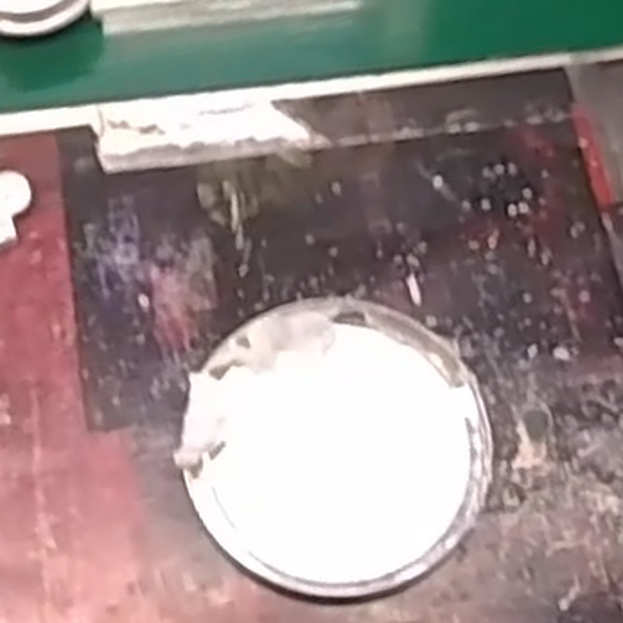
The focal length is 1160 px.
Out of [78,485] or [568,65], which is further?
[568,65]

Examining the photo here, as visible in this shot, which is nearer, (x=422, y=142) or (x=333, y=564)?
(x=333, y=564)

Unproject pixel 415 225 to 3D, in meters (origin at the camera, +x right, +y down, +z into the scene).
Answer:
(0.049, -0.040, 0.554)

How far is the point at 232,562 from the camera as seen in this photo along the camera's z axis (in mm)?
485

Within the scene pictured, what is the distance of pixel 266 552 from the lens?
0.490 meters

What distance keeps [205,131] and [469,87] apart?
133 millimetres

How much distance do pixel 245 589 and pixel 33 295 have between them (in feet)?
0.549

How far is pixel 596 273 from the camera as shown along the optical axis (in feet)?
1.803

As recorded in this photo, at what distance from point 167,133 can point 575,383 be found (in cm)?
22.8

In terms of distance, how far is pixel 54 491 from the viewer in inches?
19.51

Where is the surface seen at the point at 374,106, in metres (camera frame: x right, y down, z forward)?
(0.031, -0.101, 0.582)

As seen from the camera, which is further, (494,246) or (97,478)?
(494,246)

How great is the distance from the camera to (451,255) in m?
0.549

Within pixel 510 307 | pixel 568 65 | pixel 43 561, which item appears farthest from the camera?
pixel 568 65

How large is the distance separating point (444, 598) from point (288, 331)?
135 millimetres

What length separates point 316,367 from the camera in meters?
0.523

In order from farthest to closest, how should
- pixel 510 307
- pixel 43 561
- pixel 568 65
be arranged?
pixel 568 65 → pixel 510 307 → pixel 43 561

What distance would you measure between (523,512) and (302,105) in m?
0.226

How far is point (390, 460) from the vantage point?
51.2 cm

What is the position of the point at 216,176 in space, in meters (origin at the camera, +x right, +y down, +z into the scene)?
(-0.046, -0.065, 0.562)

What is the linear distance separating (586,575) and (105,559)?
0.663 ft

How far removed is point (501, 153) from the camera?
0.573 metres

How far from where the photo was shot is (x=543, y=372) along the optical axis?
52.8 cm
